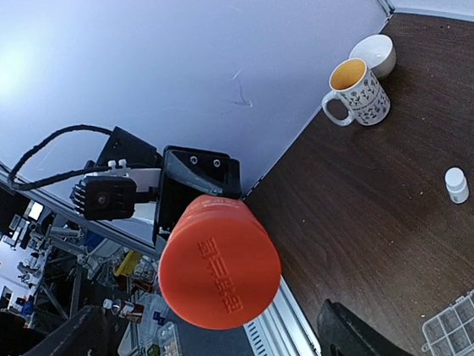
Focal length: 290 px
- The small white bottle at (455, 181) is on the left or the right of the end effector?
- right
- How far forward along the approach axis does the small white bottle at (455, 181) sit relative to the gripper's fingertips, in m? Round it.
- 0.20 m
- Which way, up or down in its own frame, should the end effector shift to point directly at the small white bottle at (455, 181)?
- down
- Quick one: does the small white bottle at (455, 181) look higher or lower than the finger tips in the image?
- higher
